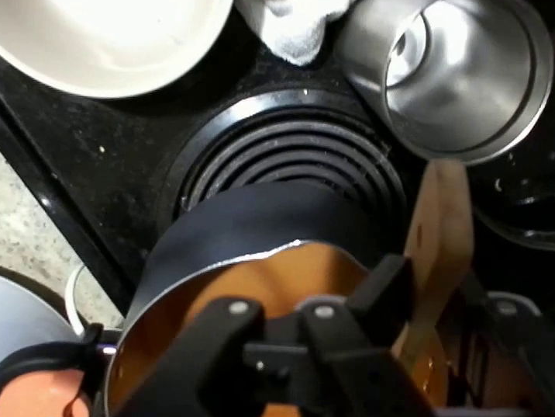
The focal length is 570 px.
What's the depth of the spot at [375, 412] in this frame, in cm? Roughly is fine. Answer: It's about 9 cm away.
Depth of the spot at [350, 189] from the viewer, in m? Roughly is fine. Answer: 0.47 m.
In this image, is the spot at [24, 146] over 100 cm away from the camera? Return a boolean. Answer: False
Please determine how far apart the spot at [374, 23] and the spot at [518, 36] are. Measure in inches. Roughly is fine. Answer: Roughly 3 in.
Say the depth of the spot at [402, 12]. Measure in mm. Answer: I'd say 273 mm.
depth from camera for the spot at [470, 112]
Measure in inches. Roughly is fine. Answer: I'd say 12 in.
